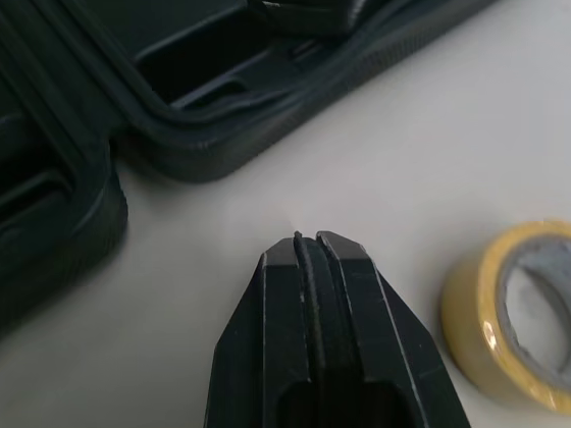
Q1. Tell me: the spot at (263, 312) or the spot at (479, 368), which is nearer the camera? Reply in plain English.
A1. The spot at (263, 312) is the nearer one.

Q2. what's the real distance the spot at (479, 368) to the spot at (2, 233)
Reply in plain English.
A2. Close to 4.3 in.

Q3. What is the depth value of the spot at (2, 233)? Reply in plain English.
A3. Estimated at 3.4 in.

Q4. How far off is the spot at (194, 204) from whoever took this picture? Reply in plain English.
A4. 4.1 in from the camera.

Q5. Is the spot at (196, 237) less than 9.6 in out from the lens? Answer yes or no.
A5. Yes.

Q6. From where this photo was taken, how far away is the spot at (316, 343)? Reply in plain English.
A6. Somewhere near 2.4 in.

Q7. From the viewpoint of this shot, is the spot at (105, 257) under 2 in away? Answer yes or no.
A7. No.

